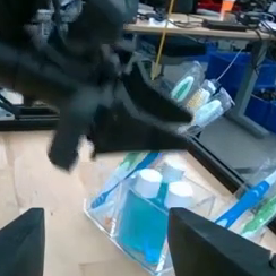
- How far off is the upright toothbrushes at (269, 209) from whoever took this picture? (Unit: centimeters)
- 33.9 cm
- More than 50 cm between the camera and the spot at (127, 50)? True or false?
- false
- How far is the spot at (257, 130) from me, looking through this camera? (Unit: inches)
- 122.3 in
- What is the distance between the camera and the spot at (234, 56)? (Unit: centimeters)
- 328.6 cm
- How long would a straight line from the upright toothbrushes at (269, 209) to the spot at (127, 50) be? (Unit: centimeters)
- 19.4 cm
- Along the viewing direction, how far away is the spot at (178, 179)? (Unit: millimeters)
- 365 mm
